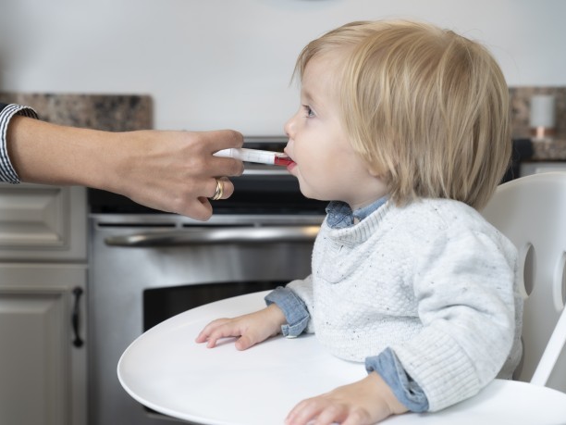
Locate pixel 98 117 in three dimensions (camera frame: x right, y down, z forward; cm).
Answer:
(-57, -30, 232)

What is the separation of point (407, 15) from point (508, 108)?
1.44m

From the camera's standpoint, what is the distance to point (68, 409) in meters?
1.89

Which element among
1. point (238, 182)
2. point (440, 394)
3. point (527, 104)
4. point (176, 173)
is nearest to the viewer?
point (440, 394)

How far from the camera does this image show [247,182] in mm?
1727

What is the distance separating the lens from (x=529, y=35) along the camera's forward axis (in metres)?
2.31

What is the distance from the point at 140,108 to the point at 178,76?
0.16 m

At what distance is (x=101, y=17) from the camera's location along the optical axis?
7.66ft

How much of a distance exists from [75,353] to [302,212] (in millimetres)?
666

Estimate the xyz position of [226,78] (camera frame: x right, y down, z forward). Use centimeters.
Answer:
(-18, -42, 234)

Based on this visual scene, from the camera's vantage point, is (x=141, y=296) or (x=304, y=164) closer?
(x=304, y=164)

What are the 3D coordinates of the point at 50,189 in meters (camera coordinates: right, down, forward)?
(-0.57, -0.06, 1.83)

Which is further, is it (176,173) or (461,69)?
(176,173)

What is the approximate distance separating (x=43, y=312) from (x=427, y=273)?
4.32ft

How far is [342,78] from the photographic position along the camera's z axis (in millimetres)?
932

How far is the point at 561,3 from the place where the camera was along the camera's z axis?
7.55 ft

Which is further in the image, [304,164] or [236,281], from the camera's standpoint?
[236,281]

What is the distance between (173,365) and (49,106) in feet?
5.45

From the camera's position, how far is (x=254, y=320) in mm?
981

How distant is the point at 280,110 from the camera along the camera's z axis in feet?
7.68

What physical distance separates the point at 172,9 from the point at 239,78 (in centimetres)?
30

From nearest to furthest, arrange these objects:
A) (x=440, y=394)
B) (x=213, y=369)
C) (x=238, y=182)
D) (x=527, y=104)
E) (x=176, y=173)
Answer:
1. (x=440, y=394)
2. (x=213, y=369)
3. (x=176, y=173)
4. (x=238, y=182)
5. (x=527, y=104)

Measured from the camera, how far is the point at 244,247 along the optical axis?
1784mm
